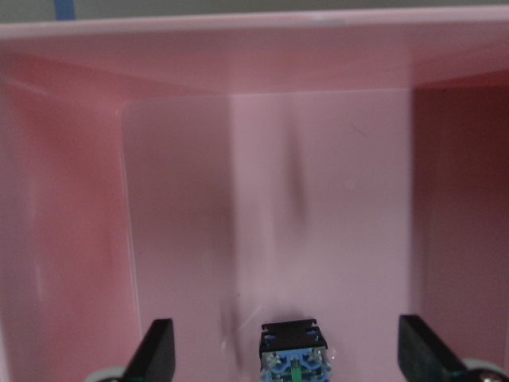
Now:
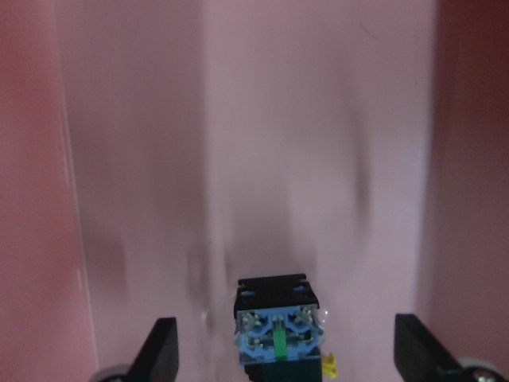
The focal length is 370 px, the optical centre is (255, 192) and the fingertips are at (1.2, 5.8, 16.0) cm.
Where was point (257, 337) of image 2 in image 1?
[278, 373]
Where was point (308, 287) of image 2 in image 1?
[318, 331]
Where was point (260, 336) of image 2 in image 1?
[280, 372]
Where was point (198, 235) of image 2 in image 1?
[229, 288]
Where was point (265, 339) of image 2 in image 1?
[284, 375]
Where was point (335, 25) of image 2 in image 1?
[332, 125]
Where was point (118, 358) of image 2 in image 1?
out of view
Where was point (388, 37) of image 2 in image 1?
[375, 135]
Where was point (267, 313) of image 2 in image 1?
[286, 353]
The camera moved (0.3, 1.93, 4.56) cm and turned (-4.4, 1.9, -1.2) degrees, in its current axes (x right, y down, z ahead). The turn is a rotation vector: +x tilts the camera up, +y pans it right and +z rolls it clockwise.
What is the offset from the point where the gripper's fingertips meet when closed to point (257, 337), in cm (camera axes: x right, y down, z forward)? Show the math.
In image 1: (278, 373)
Lens distortion: small
With the camera's turn undone = (278, 373) rotated by (4.4, -1.9, 1.2) degrees = (262, 339)
Parallax in x = 262 − 257 = 5 px, too small to triangulate
Estimated depth ≈ 14.9 cm
Right of the camera = (x − centre x) × depth / focal length = (257 − 255) × 14.9 / 370 = 0.1 cm
Down from the camera = (y − centre y) × depth / focal length = (337 − 192) × 14.9 / 370 = 5.8 cm
Offset = (right, down, depth) − fingertips = (0.1, 5.8, 14.9) − (1.2, 5.8, 16.0) = (-1.1, 0.0, -1.1) cm
Between the fingers? yes
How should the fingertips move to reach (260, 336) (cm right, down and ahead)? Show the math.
In image 1: (280, 372)
Lens distortion: small
With the camera's turn undone = (280, 372) rotated by (4.4, -1.9, 1.2) degrees = (264, 338)
Parallax in x = 264 − 260 = 4 px, too small to triangulate
Estimated depth ≈ 14.9 cm
Right of the camera = (x − centre x) × depth / focal length = (260 − 255) × 14.9 / 370 = 0.2 cm
Down from the camera = (y − centre y) × depth / focal length = (336 − 192) × 14.9 / 370 = 5.8 cm
Offset = (right, down, depth) − fingertips = (0.2, 5.8, 14.9) − (1.2, 5.8, 16.0) = (-1.0, 0.0, -1.1) cm
Between the fingers? yes
